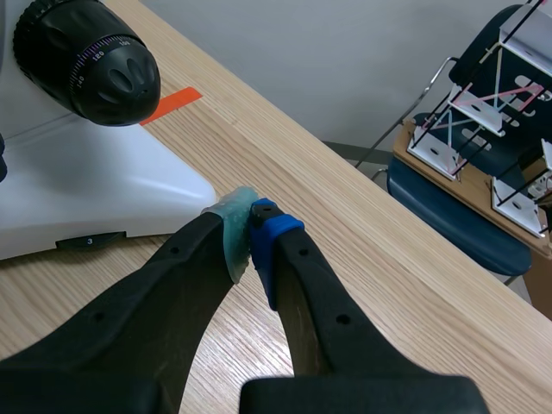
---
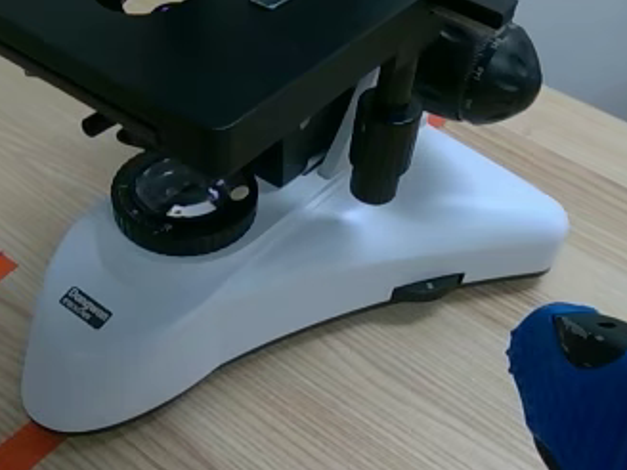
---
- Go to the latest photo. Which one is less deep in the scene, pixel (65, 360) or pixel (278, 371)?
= pixel (65, 360)
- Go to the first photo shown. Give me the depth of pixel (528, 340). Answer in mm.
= 338
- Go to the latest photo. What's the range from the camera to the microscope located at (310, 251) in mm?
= 352
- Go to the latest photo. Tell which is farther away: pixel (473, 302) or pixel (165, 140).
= pixel (473, 302)
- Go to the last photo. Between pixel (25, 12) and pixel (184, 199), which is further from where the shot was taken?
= pixel (184, 199)
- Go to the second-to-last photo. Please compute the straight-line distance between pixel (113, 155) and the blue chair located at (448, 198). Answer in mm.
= 929
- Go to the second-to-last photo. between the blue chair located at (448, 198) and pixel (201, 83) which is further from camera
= blue chair located at (448, 198)
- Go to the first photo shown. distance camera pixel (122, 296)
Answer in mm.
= 71
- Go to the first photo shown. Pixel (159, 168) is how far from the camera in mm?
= 242
